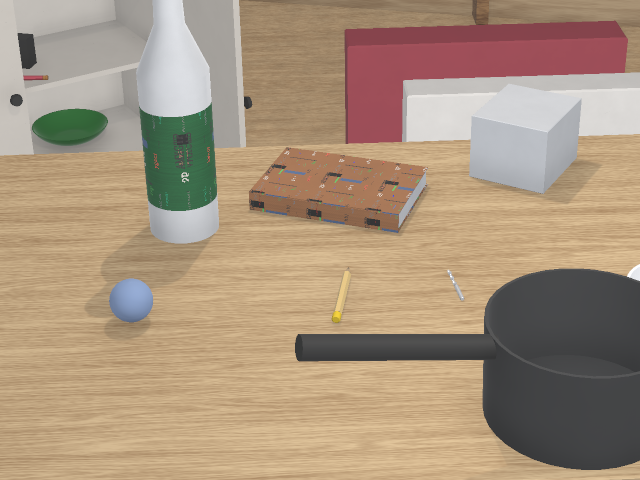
how about pixel x=145, y=4, is it farther than 20 feet from the camera
A) No B) Yes
A)
Which of these two is further from the camera: the book seen at x=339, y=189, pixel x=231, y=355?
A) the book seen at x=339, y=189 B) pixel x=231, y=355
A)
Estimate the real-world distance between pixel x=145, y=4 and the box seen at x=524, y=137.
A) 1 foot B) 6 feet C) 3 feet D) 2 feet
B)
Estimate depth: the ball seen at x=131, y=300.
A) 4 feet B) 1 foot C) 2 feet
A)
Between the ball seen at x=131, y=300 and the book seen at x=339, y=189, how far is it? A rough figure will do.
1 foot.
From the camera's point of view, is the pot seen at x=546, y=335 or the box seen at x=524, y=137 farther away?
A) the pot B) the box
B)
What's the depth to pixel x=530, y=36?
A) 10 feet B) 5 feet
A)
